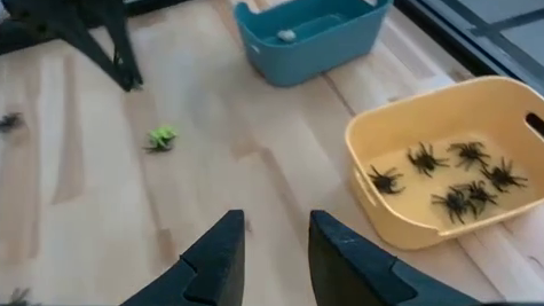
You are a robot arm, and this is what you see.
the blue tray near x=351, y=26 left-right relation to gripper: right
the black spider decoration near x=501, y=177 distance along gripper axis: 18.4 centimeters
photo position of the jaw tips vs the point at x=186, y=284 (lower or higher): higher
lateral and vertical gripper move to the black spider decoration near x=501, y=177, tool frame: 19.5 centimeters to the right, then 5.8 centimeters down
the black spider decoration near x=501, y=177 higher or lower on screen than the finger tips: higher
